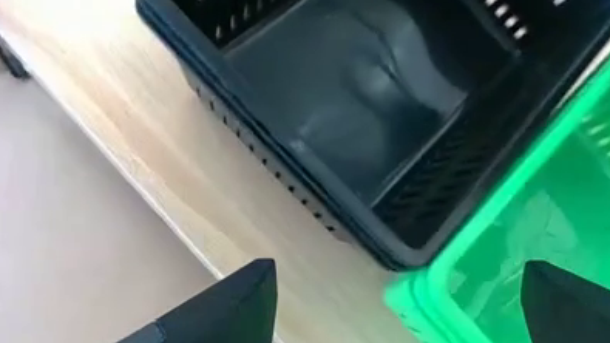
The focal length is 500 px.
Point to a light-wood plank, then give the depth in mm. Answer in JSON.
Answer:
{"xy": [244, 220], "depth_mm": 194}

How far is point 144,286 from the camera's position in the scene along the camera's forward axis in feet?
0.72

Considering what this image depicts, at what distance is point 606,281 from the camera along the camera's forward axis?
22.0 cm

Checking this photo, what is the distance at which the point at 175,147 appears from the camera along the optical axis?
0.636 ft

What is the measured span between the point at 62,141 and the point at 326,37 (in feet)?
0.41

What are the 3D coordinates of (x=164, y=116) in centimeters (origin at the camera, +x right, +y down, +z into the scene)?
(-5.2, -2.0, 19.6)

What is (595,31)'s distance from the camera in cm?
18.7

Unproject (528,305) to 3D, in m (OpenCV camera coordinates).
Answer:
(0.046, 0.028, 0.098)

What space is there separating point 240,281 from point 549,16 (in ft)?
0.64

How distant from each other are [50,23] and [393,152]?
139 mm

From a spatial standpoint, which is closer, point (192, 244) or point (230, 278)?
point (230, 278)

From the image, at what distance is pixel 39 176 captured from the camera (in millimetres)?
222

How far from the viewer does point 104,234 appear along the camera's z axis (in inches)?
8.73

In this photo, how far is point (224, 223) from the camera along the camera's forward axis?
0.19m

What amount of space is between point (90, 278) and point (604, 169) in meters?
0.24

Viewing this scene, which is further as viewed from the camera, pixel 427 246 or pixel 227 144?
pixel 227 144

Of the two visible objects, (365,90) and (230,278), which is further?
(365,90)

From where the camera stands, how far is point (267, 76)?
0.21m
